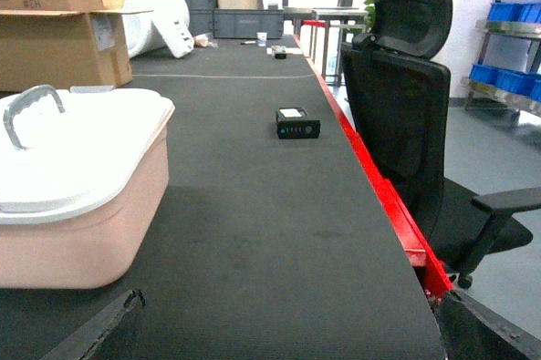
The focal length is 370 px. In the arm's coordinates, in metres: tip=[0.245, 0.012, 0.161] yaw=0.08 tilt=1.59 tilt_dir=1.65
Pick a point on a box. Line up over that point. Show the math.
Box: at (58, 251)
Going straight down, the gripper lands: below the image
Offset right in the image ≈ -0.206 m
Offset up in the image ≈ 0.219 m
Image right, in the arm's axes = (cos(yaw), sin(yaw)) = (cos(0.08), sin(0.08)) = (0.997, 0.080)
Image up, in the arm's axes = (-sin(yaw), cos(yaw)) = (-0.080, 0.997)
Move = offset right * image right + offset up * image up = -0.206 * (0.997, 0.080) + 0.219 * (-0.080, 0.997) = (-0.223, 0.202) m
New position = tip + move = (0.245, 0.012) + (-0.223, 0.202) = (0.022, 0.214) m
Length of the move = sqrt((-0.223)^2 + 0.202^2) = 0.301 m
Already lined up (within 0.02 m)? 0.301 >= 0.02, so no
